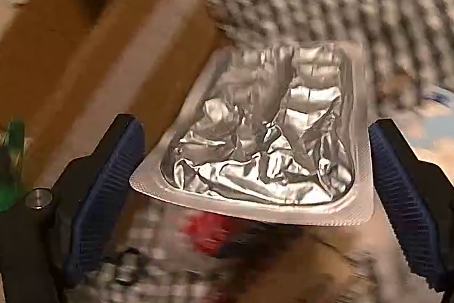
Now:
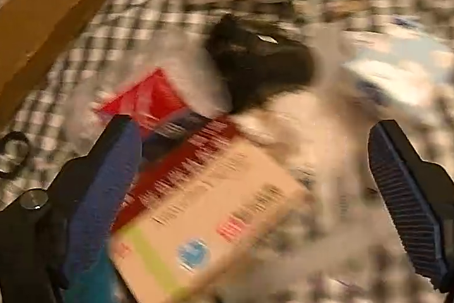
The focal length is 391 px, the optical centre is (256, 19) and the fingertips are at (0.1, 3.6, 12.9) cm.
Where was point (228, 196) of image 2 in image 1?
[294, 283]
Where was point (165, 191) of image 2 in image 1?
[245, 287]
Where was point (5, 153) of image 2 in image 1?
[125, 265]
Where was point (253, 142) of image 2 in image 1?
[315, 237]
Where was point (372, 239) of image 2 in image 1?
out of view
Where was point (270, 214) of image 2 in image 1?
[328, 297]
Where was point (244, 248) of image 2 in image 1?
out of view
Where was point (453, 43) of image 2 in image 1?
out of view
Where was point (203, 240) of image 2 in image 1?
out of view
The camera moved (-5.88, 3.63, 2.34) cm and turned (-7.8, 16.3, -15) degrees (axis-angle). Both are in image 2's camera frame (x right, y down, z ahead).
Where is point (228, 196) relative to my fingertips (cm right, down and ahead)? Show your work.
Match in image 1: (294, 283)
Lens distortion: large, but it mostly cancels out here
Corrected for the turn = (294, 283) rotated by (7.8, -16.3, 15) degrees = (124, 206)
Disparity in x = 124 - 228 = -104 px
Pixels from centre = 124 - 256 = -132 px
Depth = (focal length * move right - pixels from centre * move ahead) / disparity = (391 * (-5.88) - (-132) * 2.34) / (-104) = (-2299.08 - (-308.88)) / (-104) = -1990.2 / (-104) = 19.1 cm
Right of the camera ~ -1.4 cm
Down from the camera ~ 9.3 cm
From the fingertips = (right, down, depth) - fingertips = (-1.4, 9.3, 19.1) - (0.1, 3.6, 12.9) = (-1.5, 5.7, 6.2) cm
Would the fingertips close on that exact spot? no
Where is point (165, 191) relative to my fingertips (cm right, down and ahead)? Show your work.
Match in image 1: (245, 287)
Lens distortion: too large to triangulate
Estimated depth ~ 19.4 cm
Right of the camera ~ -4.9 cm
Down from the camera ~ 9.3 cm
From the fingertips = (right, down, depth) - fingertips = (-4.9, 9.3, 19.4) - (0.1, 3.6, 12.9) = (-5.0, 5.7, 6.5) cm
Would the fingertips close on that exact spot? no
